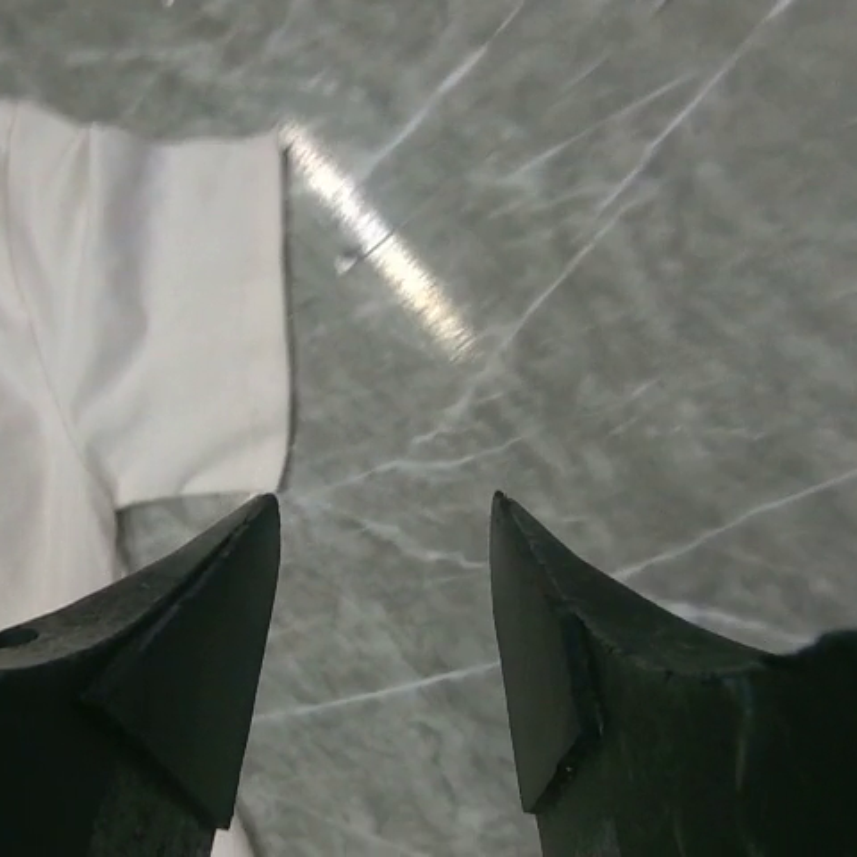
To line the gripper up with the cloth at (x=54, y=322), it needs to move 18.9 centimetres left.
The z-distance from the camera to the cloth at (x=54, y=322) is 38.3 centimetres.
